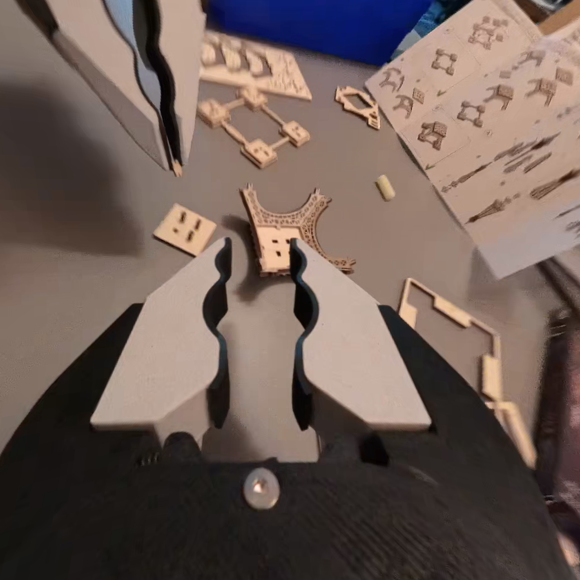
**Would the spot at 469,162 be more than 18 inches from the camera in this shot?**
no

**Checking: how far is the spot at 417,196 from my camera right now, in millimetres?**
347

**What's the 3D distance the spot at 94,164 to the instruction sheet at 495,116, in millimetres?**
390

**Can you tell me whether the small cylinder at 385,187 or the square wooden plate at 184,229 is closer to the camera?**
square wooden plate

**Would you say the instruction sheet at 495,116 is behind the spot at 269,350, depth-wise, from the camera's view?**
yes

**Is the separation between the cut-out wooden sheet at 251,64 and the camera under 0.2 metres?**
no

